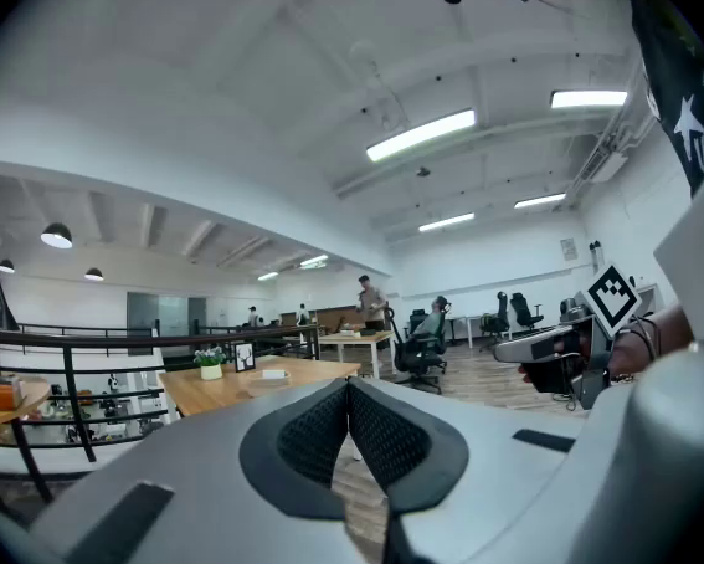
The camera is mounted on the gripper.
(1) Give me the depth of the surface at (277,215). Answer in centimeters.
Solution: Roughly 223.3 cm from the viewpoint.
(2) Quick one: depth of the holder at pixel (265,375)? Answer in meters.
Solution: It's 0.759 m away.
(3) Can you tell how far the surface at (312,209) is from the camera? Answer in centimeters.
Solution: The camera is 288.0 cm from the surface at (312,209).
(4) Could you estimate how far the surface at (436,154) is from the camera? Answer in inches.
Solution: I'd estimate 105.2 in.
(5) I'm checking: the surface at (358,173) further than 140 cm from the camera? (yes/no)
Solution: yes
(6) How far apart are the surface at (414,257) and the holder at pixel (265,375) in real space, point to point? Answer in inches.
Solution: My estimate is 210.2 in.
